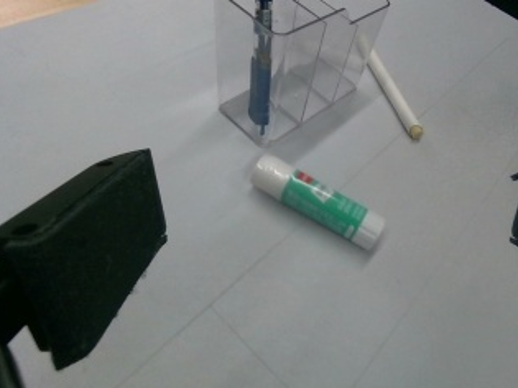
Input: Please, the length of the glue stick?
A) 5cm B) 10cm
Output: B) 10cm
